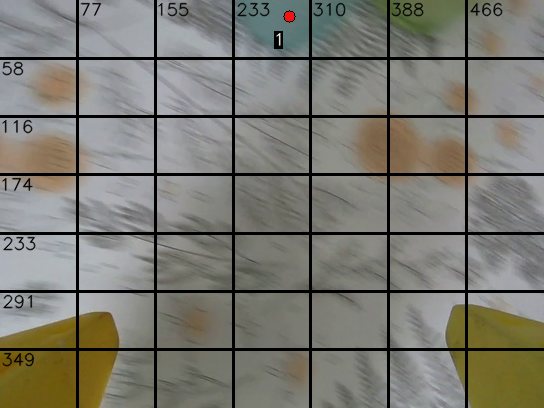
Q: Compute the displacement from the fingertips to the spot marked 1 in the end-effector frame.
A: right: 4 millimetres, then up: 83 millimetres, then forward: 99 millimetres
